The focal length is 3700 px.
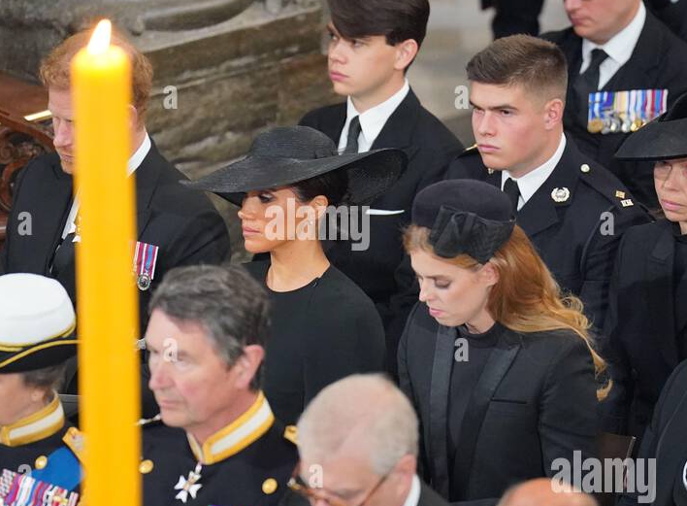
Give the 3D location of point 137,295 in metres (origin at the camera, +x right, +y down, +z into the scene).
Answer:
(-0.47, 0.10, 8.39)

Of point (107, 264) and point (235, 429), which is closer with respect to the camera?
point (107, 264)

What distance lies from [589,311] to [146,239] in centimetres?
102

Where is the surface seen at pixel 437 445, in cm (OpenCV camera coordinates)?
(18, 38, 725)

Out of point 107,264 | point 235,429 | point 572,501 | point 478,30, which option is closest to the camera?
point 107,264

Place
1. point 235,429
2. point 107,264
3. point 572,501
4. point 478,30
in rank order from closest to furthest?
point 107,264, point 572,501, point 235,429, point 478,30

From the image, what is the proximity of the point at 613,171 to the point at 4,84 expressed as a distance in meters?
2.78

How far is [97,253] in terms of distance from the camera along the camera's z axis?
248 centimetres

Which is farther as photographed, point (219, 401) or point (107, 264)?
point (219, 401)

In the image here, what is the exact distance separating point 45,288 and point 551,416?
100 centimetres

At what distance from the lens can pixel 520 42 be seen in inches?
335

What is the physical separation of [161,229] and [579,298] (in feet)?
3.11

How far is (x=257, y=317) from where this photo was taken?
6.22 meters

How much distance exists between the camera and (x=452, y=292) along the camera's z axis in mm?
6974

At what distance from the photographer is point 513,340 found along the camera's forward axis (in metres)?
7.10

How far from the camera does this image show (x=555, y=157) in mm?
8450

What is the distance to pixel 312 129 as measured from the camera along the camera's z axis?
8.01 metres

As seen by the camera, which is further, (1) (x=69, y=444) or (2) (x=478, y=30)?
(2) (x=478, y=30)

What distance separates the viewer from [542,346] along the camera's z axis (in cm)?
705

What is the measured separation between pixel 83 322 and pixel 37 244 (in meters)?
6.00

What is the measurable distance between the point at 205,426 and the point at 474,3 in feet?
35.1

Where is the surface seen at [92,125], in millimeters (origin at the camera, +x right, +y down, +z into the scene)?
(-169, -86, 2495)

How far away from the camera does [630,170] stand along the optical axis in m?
9.79
